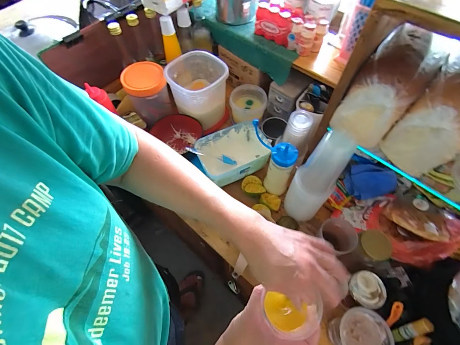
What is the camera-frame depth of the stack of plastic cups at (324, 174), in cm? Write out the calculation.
Edges: (345, 132), (289, 216)
True span parallel to the image plane ~ 23.4 cm
Span in pixels = sqrt((345 - 289)**2 + (216 - 132)**2) = 101 px
Focal length ~ 250 px
Depth = focal length * true span / span in pixels = 250 * 23.4 / 101 = 57.9 cm
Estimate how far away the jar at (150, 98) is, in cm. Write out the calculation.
Edges: (134, 62), (163, 117)
True span parallel to the image plane ~ 19.3 cm
Span in pixels = sqrt((163 - 134)**2 + (117 - 62)**2) = 62 px
Depth = focal length * true span / span in pixels = 250 * 19.3 / 62 = 77.8 cm
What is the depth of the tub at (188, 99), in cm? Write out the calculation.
Edges: (203, 50), (203, 130)
True span parallel to the image plane ~ 25.4 cm
Span in pixels = 130 - 50 = 80 px
Depth = focal length * true span / span in pixels = 250 * 25.4 / 80 = 79.4 cm
